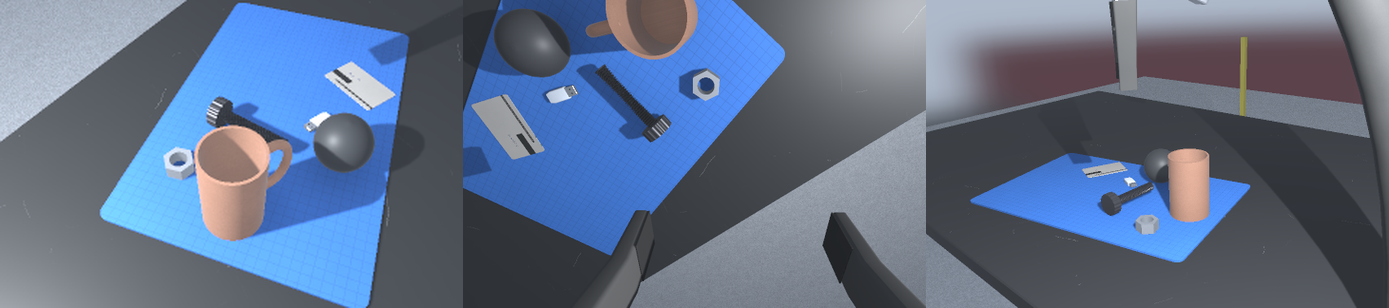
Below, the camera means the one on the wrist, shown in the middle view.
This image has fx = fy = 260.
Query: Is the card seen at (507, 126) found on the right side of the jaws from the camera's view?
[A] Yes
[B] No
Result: [B]
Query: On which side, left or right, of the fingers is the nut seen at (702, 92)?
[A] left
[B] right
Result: [A]
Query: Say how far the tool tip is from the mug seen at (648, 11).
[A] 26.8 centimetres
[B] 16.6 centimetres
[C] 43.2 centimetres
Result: [A]
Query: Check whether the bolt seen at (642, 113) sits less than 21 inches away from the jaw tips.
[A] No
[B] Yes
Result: [B]
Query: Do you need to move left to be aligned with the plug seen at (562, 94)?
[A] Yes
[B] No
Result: [A]
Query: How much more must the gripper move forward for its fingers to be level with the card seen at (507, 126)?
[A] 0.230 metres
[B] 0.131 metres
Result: [A]
